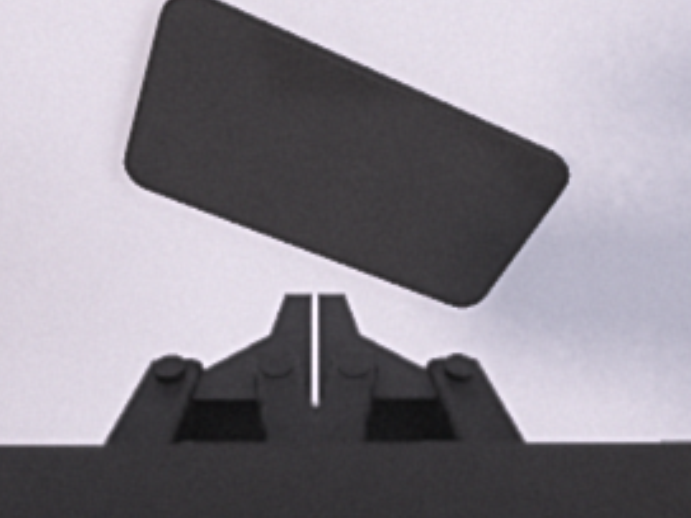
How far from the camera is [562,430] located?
0.280 meters

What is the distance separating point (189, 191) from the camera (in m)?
0.201

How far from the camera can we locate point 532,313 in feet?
0.790

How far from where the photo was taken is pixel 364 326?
245mm

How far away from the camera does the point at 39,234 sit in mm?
220

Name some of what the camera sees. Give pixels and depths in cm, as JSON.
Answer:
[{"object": "phone", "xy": [334, 153], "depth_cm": 19.3}]

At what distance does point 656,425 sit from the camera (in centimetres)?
27.7

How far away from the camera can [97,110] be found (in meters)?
0.193
